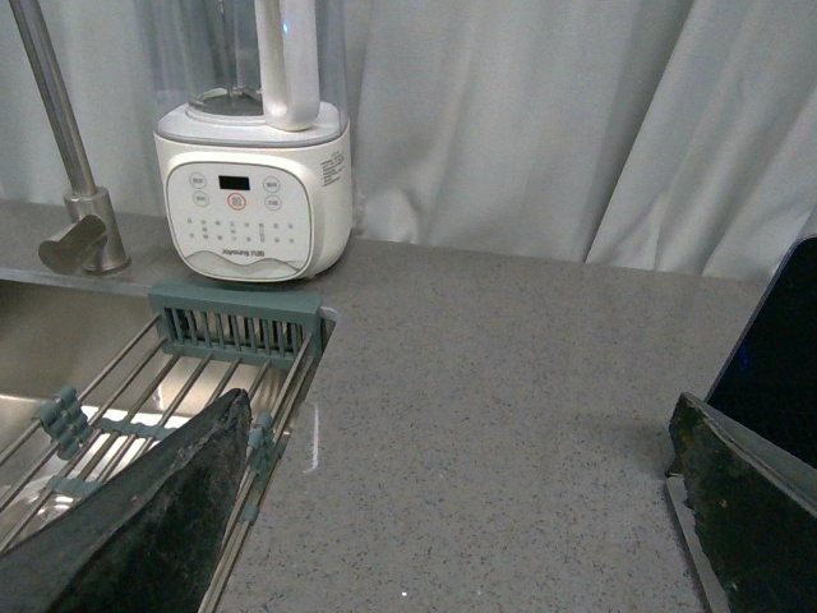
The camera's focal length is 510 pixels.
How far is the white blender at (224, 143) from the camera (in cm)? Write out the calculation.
True size ~ 19.1 cm
Opposite edges: (158, 148), (347, 135)
Apparent size = sqrt((347 - 158)**2 + (148 - 135)**2) = 189 px
Depth = focal length * true size / apparent size = 510 * 19.1 / 189 = 51.5 cm
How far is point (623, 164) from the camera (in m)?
0.632
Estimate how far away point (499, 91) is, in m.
0.599
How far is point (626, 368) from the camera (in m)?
0.512
